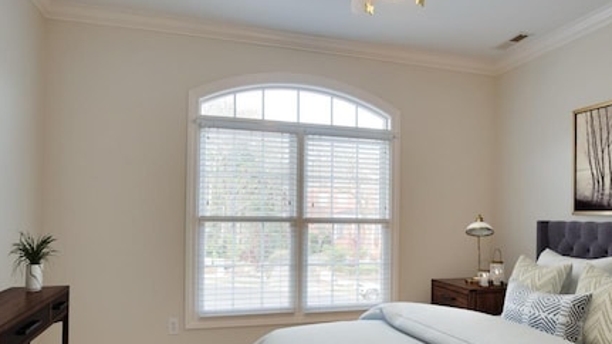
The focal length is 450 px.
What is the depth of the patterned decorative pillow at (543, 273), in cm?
285.7
